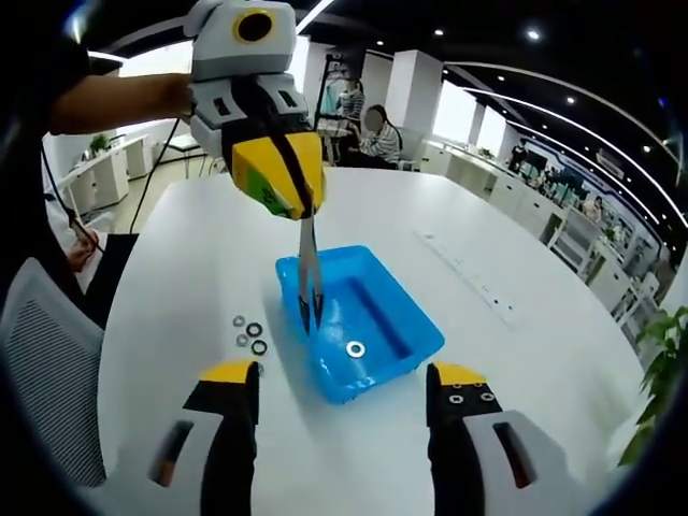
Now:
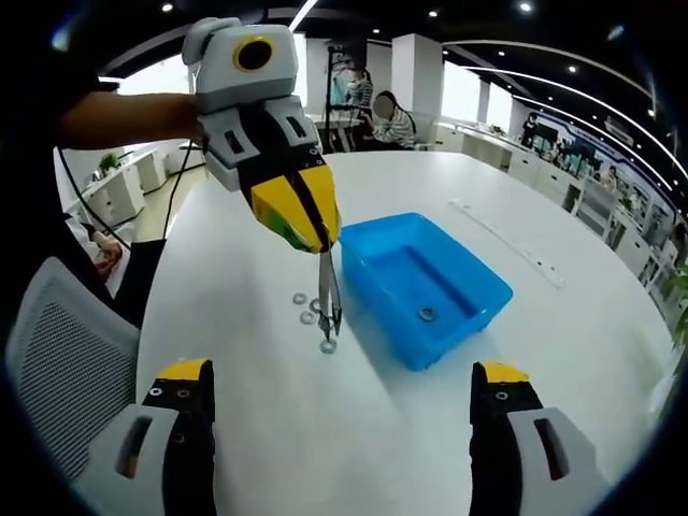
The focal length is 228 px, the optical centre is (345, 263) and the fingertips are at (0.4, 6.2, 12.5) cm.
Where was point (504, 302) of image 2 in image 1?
[436, 348]
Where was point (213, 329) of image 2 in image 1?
[169, 341]
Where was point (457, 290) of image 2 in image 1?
[393, 328]
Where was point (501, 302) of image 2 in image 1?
[433, 347]
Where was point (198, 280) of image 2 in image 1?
[160, 285]
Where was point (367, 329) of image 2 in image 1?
[294, 359]
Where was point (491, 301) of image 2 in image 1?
[423, 345]
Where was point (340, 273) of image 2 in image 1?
[279, 301]
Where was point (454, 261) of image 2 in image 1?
[392, 300]
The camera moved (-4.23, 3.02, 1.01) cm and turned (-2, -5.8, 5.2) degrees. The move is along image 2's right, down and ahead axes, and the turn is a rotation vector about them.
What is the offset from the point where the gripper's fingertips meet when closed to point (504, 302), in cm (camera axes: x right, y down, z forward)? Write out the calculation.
In image 1: (436, 348)
Lens distortion: too large to triangulate
Depth ≈ 16.8 cm
Right of the camera ≈ 14.5 cm
Down from the camera ≈ 3.6 cm
Offset = (right, down, depth) - fingertips = (14.5, 3.6, 16.8) - (0.4, 6.2, 12.5) = (14.1, -2.6, 4.3) cm
Is that point where the fingertips would close? no
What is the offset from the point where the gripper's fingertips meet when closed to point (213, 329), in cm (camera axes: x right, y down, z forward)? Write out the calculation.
In image 1: (169, 341)
Lens distortion: too large to triangulate
Depth ≈ 20.2 cm
Right of the camera ≈ -13.8 cm
Down from the camera ≈ 6.9 cm
Offset = (right, down, depth) - fingertips = (-13.8, 6.9, 20.2) - (0.4, 6.2, 12.5) = (-14.2, 0.7, 7.7) cm
Is that point where the fingertips would close? no
